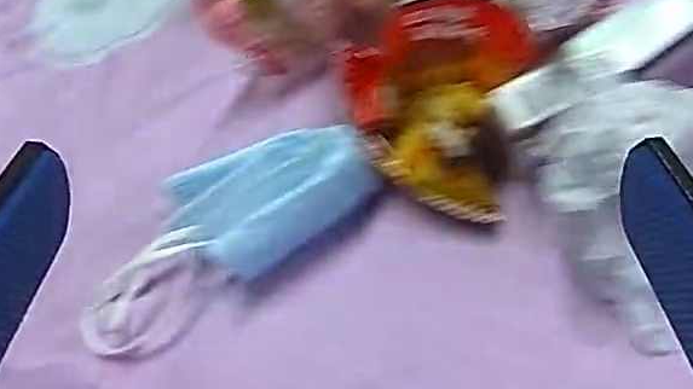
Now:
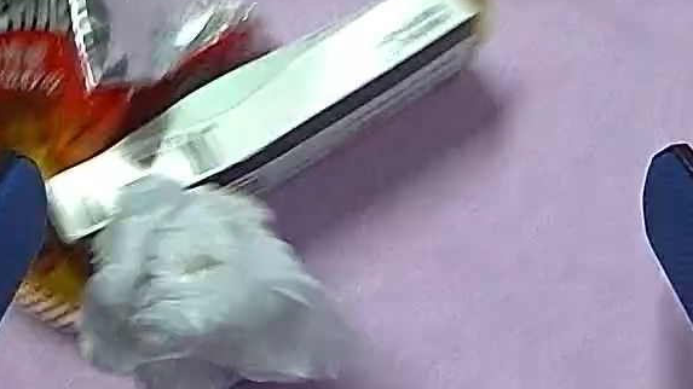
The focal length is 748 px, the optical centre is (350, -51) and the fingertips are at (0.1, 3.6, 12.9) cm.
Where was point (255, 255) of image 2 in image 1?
[683, 107]
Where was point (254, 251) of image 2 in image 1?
[682, 105]
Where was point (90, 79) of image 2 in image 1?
[528, 23]
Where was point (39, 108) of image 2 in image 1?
[465, 51]
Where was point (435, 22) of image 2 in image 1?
out of view
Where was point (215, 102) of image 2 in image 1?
[601, 37]
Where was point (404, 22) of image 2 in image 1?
out of view
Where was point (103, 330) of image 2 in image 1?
[579, 168]
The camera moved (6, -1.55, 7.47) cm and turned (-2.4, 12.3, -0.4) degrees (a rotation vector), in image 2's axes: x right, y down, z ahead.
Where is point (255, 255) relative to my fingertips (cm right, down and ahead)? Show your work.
Match in image 1: (683, 107)
Lens distortion: too large to triangulate
Depth ≈ 11.4 cm
Right of the camera ≈ -1.5 cm
Down from the camera ≈ 5.0 cm
Offset = (right, down, depth) − fingertips = (-1.5, 5.0, 11.4) − (0.1, 3.6, 12.9) = (-1.6, 1.4, -1.5) cm
Would the fingertips close on that exact spot? yes
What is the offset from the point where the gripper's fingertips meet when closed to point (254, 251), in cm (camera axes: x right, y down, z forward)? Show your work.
Match in image 1: (682, 105)
Lens distortion: too large to triangulate
Depth ≈ 11.4 cm
Right of the camera ≈ -1.6 cm
Down from the camera ≈ 4.9 cm
Offset = (right, down, depth) − fingertips = (-1.6, 4.9, 11.4) − (0.1, 3.6, 12.9) = (-1.7, 1.3, -1.5) cm
Would the fingertips close on that exact spot? yes
